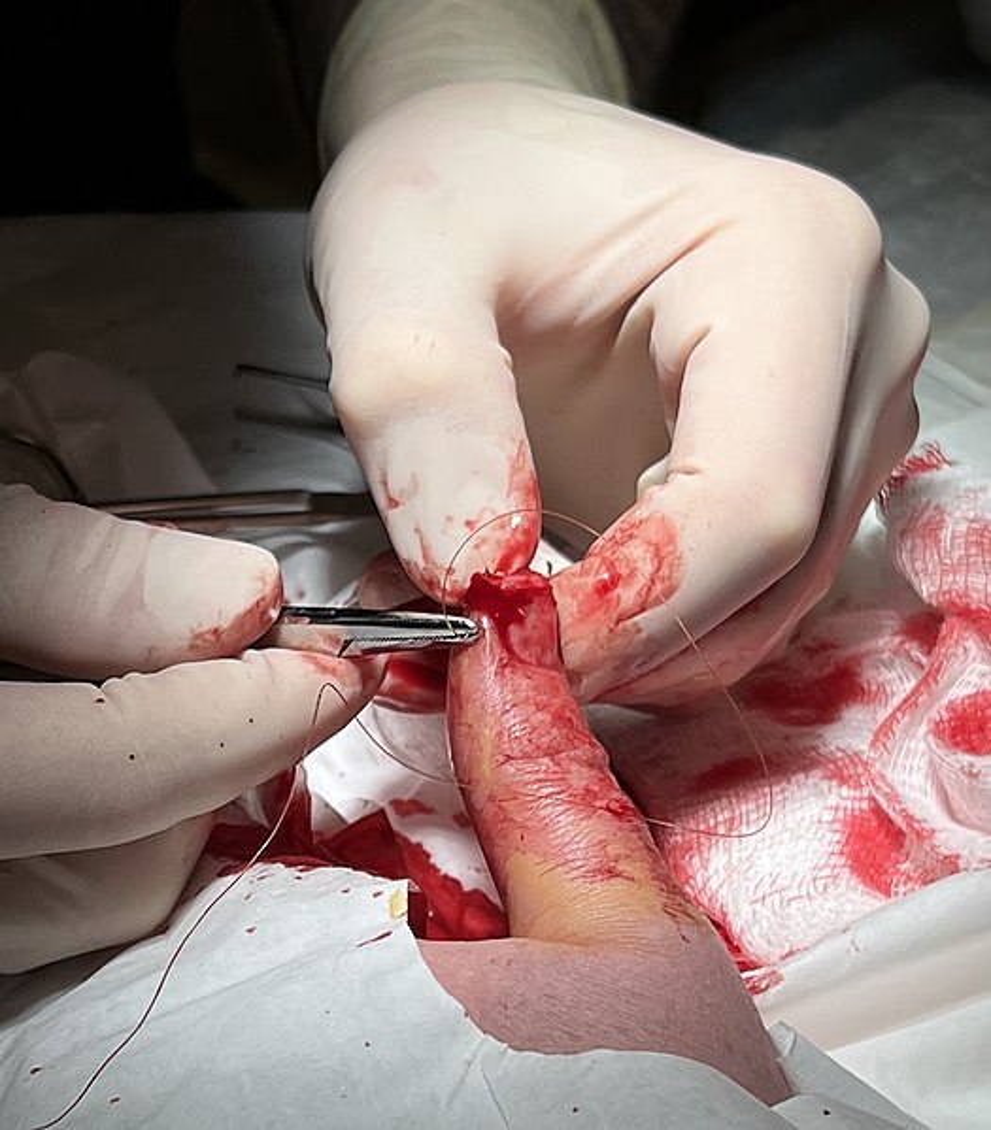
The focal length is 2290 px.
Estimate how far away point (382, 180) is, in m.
0.39
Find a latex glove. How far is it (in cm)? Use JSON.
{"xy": [612, 361], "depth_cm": 39.3}
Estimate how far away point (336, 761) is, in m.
0.40
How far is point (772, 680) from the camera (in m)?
0.40
